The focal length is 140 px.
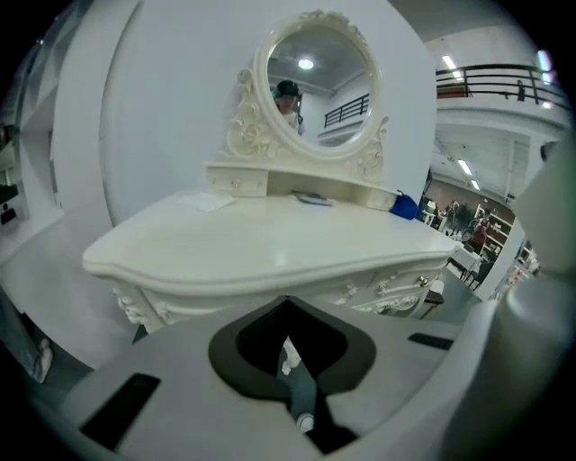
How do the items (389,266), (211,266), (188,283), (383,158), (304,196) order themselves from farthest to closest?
1. (383,158)
2. (304,196)
3. (389,266)
4. (211,266)
5. (188,283)

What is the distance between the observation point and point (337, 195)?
20.85 inches

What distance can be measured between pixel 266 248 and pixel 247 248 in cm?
2.4

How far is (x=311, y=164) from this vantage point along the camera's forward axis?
46.9 cm

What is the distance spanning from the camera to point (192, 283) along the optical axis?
0.362ft

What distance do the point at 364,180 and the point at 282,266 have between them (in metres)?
0.590

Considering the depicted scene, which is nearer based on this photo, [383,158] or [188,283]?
[188,283]

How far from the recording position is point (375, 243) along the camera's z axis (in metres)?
0.227

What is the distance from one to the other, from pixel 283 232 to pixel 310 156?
1.227 ft

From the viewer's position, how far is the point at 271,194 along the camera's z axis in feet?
1.440

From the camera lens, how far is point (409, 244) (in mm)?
245

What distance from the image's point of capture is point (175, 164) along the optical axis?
385 millimetres

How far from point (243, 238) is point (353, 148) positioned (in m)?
0.558

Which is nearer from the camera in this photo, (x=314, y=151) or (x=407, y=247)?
(x=407, y=247)

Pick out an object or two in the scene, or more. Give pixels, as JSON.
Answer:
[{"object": "drawer fronts", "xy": [409, 284]}]

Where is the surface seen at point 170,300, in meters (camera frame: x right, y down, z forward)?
(-0.123, 0.074, 0.108)

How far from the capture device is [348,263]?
0.550 ft

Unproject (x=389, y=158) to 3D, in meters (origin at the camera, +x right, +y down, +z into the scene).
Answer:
(0.496, -0.352, 0.520)
